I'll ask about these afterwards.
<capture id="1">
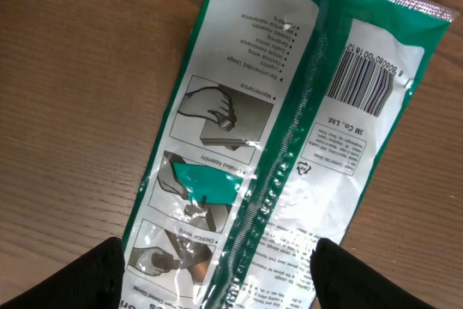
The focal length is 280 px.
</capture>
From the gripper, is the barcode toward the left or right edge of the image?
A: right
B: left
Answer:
A
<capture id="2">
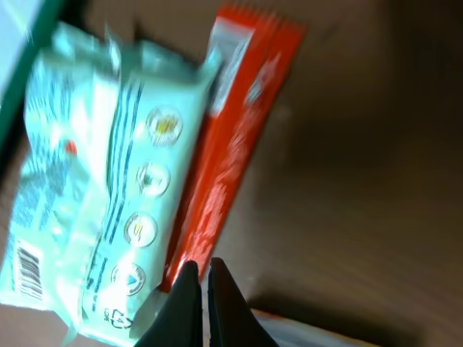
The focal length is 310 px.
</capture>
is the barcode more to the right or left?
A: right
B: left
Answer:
B
